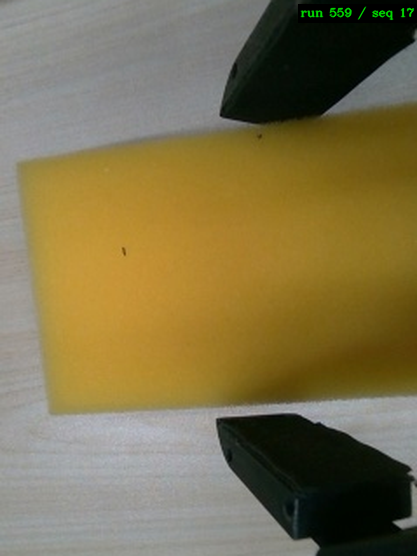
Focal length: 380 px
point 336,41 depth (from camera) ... 7.1 cm
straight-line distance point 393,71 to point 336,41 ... 5.6 cm
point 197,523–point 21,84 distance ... 16.9 cm
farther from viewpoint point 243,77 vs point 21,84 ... Point 21,84
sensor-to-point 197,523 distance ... 13.3 cm
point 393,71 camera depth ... 11.4 cm
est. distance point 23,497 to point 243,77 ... 16.1 cm
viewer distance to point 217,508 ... 13.2 cm
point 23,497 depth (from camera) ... 14.0 cm
